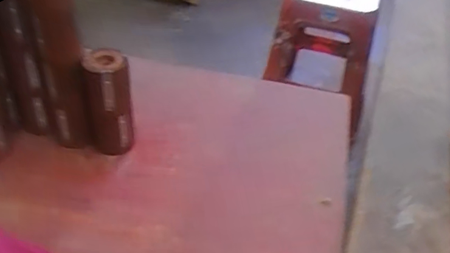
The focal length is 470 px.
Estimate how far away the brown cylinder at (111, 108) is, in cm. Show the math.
Edge pixels: (105, 48), (113, 155)
True size ≈ 19.8 cm
Size in pixels = √((113 - 105)² + (155 - 48)²) = 107 px
Distance from the camera = focal length · true size / size in pixels = 470 · 19.8 / 107 = 87.0 cm
